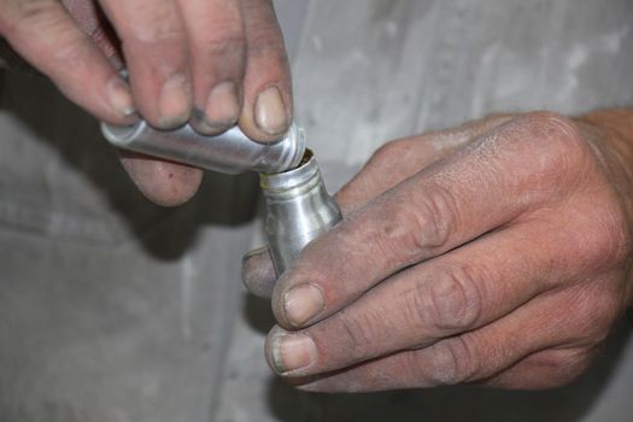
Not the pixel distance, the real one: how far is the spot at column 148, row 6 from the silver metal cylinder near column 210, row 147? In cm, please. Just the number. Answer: 4.7
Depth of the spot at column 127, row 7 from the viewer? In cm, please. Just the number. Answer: 35.1
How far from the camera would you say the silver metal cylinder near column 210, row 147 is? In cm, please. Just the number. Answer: 38.0
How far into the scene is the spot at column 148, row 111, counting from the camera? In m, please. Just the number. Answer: 0.359
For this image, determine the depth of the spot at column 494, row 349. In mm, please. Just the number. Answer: 427
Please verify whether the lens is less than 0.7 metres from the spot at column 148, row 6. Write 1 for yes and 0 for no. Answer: 1
